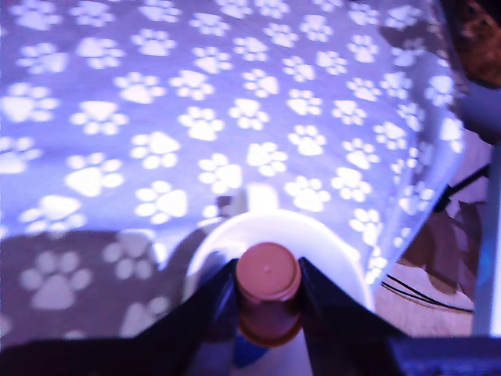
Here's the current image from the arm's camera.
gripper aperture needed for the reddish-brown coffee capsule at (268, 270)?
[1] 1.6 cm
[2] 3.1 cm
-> 1
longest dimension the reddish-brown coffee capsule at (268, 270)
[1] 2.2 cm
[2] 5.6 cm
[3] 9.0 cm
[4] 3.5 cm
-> 4
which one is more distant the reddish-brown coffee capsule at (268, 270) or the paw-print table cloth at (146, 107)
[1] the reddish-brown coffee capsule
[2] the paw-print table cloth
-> 2
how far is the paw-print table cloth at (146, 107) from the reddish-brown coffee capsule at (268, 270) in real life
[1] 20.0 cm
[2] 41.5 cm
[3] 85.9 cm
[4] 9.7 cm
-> 1
